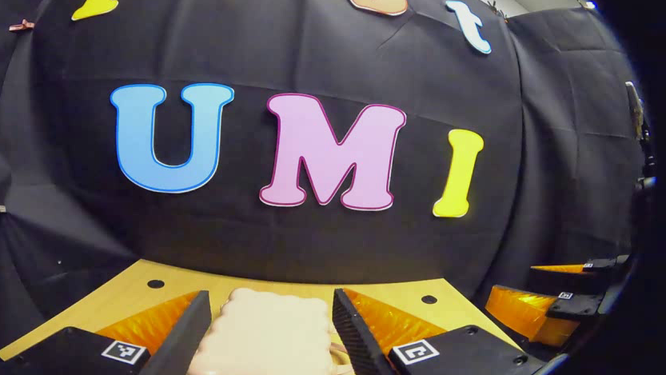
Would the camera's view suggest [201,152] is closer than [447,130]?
Yes

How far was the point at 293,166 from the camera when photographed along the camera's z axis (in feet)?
1.94

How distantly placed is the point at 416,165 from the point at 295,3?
1.950ft

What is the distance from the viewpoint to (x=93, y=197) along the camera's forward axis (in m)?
0.47

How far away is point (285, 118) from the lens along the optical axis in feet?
1.84

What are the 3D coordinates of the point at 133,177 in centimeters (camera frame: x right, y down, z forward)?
(-47.9, -2.1, 48.4)

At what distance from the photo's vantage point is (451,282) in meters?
0.83

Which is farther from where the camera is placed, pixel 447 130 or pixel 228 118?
pixel 447 130

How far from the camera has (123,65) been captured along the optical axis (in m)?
0.41

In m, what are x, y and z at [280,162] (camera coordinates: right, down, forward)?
(-0.121, -0.065, 0.581)

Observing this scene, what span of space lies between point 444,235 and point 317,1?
2.837 feet

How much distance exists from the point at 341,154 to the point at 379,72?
27.4 centimetres

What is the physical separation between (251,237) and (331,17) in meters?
0.70

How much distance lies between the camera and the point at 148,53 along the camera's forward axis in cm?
42.2

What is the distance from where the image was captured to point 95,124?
42.0cm

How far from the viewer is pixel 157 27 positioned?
41.0 centimetres

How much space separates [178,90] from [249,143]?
0.749ft

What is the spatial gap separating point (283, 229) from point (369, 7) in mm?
756

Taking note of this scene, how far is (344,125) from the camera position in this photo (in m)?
0.61

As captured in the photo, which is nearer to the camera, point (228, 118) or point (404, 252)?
point (228, 118)

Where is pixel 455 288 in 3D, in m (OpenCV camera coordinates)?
(0.493, 0.430, 0.836)
